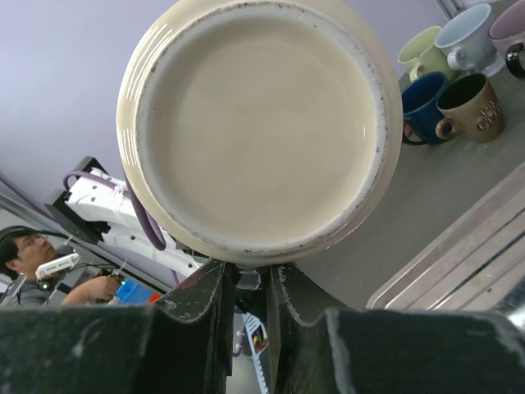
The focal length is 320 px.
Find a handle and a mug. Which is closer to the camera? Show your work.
Handle: pixel (447, 121), depth ~ 48.0 cm
Mug: pixel (469, 104), depth ~ 42.4 cm
Compare the depths: 42.4 < 48.0
Answer: mug
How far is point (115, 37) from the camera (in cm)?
65.9
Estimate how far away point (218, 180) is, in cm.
9.5
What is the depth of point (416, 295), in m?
0.408
